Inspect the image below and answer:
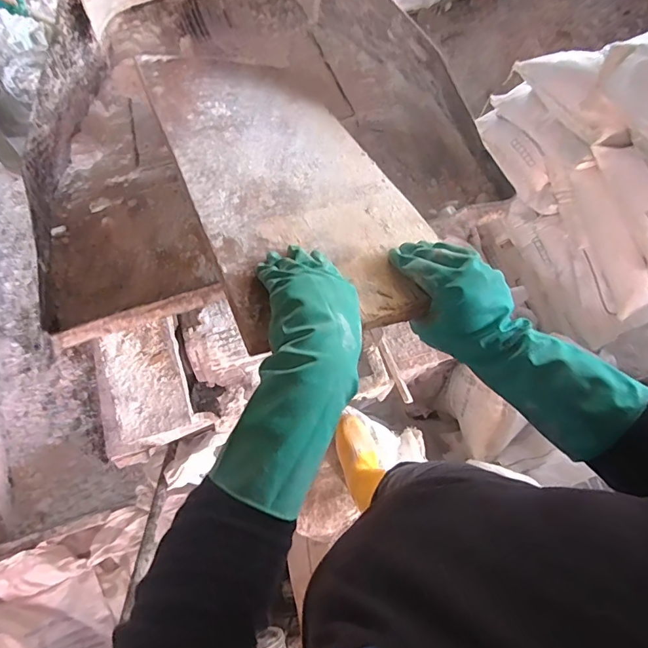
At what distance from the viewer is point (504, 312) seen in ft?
1.564

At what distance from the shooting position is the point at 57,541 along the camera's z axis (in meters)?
2.035

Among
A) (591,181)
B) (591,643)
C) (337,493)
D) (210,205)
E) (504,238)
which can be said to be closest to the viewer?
(591,643)

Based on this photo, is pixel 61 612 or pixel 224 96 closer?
pixel 224 96

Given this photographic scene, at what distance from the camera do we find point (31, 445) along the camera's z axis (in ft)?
7.517

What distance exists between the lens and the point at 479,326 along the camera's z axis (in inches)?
18.54

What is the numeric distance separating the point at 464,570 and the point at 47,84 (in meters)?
0.846

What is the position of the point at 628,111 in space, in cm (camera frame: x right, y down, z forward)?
(101.8, -71.4, 154.1)

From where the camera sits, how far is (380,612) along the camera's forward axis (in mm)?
305

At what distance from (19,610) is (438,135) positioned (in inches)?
97.80

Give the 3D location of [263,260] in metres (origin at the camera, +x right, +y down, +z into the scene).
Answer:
(-0.067, -0.069, 0.486)

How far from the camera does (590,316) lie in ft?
6.145

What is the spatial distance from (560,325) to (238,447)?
2009 millimetres

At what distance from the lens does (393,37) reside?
0.794 metres

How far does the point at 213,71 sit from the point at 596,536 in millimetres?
833

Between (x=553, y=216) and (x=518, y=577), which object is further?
(x=553, y=216)

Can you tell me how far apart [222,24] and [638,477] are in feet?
3.465

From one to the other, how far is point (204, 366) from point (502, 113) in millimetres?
1695

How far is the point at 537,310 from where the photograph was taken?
83.24 inches

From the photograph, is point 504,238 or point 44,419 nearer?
point 504,238

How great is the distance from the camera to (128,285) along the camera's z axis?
659mm

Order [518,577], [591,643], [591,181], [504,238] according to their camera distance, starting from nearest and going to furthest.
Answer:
1. [591,643]
2. [518,577]
3. [591,181]
4. [504,238]

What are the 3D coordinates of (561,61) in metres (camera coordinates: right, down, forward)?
(0.900, -0.998, 1.725)
